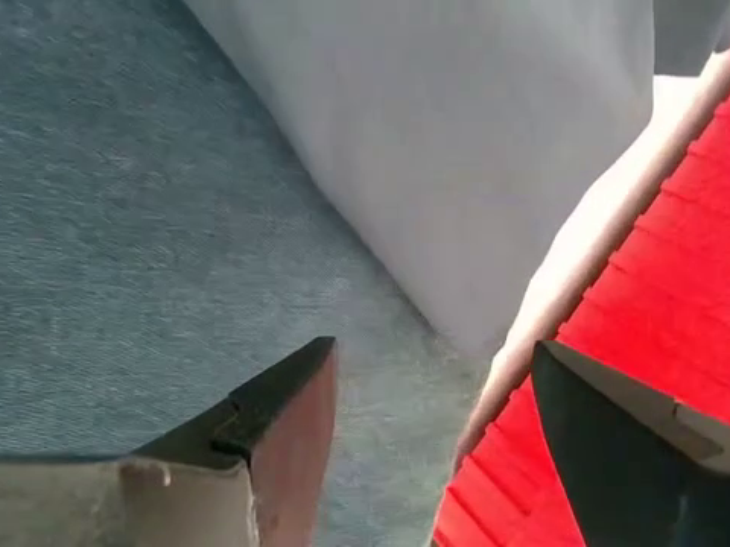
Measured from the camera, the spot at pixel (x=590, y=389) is 78 mm away.
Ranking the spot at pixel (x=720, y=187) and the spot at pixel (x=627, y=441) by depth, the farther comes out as the spot at pixel (x=720, y=187).
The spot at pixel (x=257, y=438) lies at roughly 63 mm from the camera.
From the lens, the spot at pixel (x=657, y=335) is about 316 mm away.
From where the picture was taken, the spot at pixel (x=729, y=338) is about 290 mm away.
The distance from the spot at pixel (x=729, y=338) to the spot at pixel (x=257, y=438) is 329 mm.
